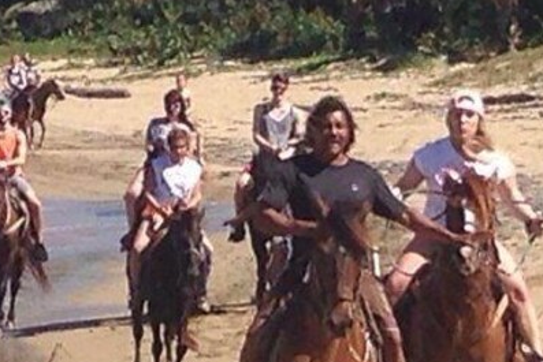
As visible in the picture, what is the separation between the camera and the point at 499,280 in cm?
903

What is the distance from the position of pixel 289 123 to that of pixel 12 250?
245 cm

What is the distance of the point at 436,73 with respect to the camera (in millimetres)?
40375

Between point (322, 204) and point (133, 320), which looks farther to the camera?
point (133, 320)

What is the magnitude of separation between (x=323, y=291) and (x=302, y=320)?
164 mm

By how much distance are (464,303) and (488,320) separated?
0.48 feet

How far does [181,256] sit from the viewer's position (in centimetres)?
1382

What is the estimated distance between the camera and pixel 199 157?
48.1 ft

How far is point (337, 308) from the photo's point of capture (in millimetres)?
8099

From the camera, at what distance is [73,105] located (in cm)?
4355

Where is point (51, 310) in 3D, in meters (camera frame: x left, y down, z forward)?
(1.99, 1.17, 18.59)

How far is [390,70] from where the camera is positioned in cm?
4177

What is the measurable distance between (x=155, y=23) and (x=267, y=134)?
38.1 metres

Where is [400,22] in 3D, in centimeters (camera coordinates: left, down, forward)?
(-282, -349, 4570)

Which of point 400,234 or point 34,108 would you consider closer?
point 400,234

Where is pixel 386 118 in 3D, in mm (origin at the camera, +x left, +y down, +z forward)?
(-1918, -1053, 34730)

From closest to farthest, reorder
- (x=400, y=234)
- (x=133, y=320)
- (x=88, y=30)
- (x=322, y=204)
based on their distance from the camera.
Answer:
(x=322, y=204)
(x=133, y=320)
(x=400, y=234)
(x=88, y=30)

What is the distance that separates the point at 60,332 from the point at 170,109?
3.15 m

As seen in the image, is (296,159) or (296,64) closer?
(296,159)

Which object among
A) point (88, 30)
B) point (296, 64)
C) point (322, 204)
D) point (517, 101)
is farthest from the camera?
point (88, 30)

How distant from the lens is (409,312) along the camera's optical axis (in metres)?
8.99

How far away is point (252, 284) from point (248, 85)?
2367 cm

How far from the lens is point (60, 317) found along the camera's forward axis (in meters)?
18.1
